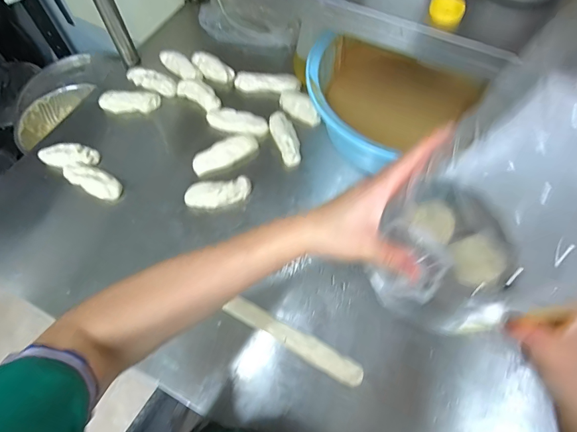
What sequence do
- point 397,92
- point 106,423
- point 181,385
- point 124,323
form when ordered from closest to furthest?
point 124,323 → point 181,385 → point 397,92 → point 106,423

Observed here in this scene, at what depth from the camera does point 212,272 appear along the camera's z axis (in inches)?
12.64

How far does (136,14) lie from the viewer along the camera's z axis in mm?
1050

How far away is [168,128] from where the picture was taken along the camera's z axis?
114.0 cm

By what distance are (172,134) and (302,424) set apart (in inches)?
36.68

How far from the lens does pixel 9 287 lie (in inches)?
62.22

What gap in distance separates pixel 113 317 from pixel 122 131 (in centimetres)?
84.4

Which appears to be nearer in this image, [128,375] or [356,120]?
[356,120]

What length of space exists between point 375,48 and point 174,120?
26.05 inches

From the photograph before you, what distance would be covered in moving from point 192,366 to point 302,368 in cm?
16.6

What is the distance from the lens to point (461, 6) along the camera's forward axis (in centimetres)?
46.1

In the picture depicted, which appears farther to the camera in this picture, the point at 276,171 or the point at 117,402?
the point at 117,402

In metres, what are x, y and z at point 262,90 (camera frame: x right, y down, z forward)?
(-0.055, -0.270, 0.794)

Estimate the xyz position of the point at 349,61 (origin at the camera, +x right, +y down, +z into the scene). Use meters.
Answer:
(0.122, -0.309, 0.736)

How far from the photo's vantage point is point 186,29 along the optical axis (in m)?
0.940

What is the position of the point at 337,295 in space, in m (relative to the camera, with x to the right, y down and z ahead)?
(0.079, 0.126, 0.589)

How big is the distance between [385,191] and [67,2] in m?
1.520

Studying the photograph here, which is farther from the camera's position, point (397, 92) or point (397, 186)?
point (397, 92)

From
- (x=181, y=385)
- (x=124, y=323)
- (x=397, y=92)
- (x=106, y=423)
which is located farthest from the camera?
(x=106, y=423)

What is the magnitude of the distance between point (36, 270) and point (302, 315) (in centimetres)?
152.3

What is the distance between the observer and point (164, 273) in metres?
0.328

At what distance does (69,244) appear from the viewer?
164.6cm

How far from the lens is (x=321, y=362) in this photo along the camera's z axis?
546 mm
